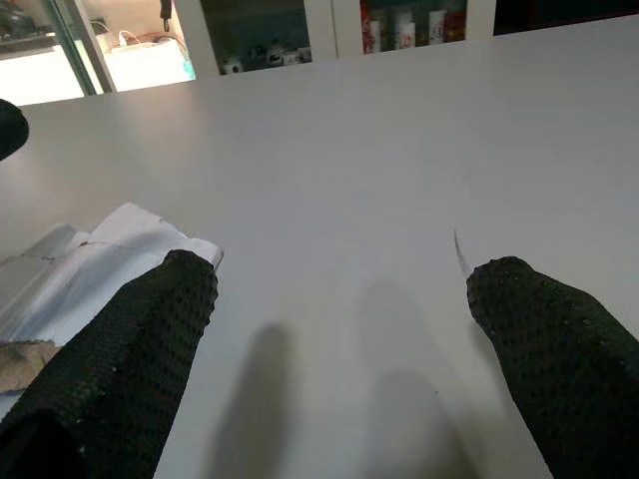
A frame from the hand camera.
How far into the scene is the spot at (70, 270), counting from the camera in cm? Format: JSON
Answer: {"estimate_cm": 18.8}
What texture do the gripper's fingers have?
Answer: Small raised bumps
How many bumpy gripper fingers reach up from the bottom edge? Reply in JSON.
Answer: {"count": 2}
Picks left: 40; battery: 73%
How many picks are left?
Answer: There are 40 picks left.
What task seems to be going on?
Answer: The gripper seems to be clearing or picking up crumpled paper from a white table.
